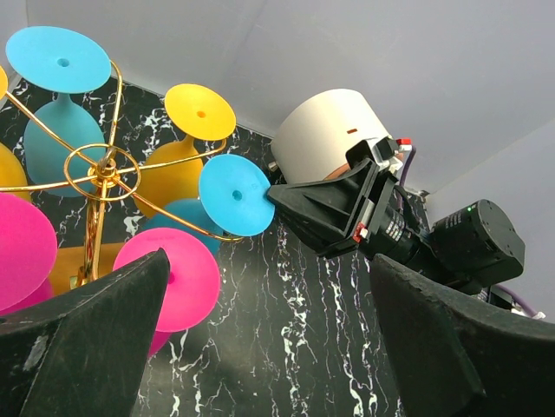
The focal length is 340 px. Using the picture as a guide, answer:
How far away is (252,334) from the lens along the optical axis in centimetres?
60.8

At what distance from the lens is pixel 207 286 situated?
0.808 feet

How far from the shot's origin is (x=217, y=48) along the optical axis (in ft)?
2.40

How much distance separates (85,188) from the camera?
33.2cm

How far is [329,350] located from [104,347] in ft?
2.10

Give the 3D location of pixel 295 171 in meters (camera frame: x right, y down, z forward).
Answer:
(0.050, -0.082, 0.715)

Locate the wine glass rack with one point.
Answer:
(100, 169)

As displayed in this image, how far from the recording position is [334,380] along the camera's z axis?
0.64 meters

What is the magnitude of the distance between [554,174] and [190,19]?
3.045ft

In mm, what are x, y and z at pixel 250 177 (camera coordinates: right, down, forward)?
(-19, -30, 304)

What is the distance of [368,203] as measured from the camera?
1.056 feet

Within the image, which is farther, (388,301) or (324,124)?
(324,124)

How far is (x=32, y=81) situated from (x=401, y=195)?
33.9cm

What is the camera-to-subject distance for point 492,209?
0.30 meters

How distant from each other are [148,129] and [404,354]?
72.2 cm

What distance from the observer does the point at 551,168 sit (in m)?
0.84

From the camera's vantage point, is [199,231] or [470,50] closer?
[199,231]

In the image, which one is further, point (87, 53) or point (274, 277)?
point (274, 277)
